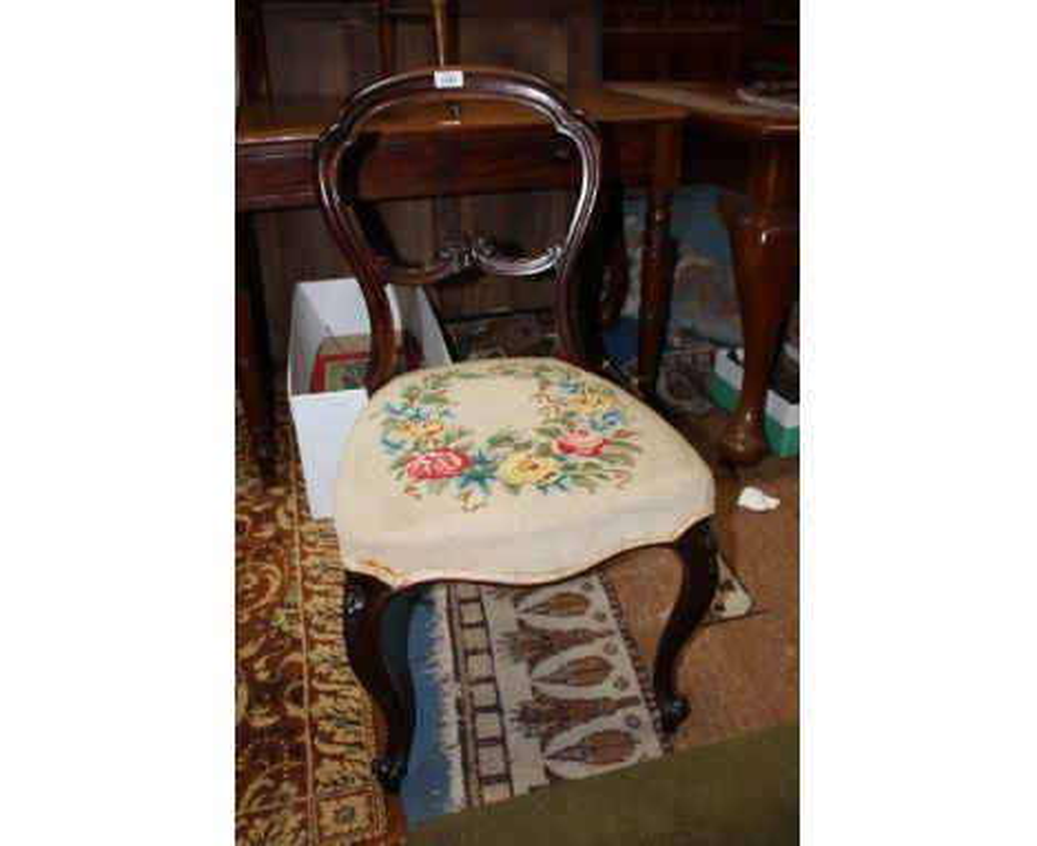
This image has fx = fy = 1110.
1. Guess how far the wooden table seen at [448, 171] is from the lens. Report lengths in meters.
~1.785m
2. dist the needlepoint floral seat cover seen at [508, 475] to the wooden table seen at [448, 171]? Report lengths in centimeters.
~65.6cm
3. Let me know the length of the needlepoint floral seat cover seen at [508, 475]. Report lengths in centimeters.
~44.3cm
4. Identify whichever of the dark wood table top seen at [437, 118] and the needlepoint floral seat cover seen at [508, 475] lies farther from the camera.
the dark wood table top
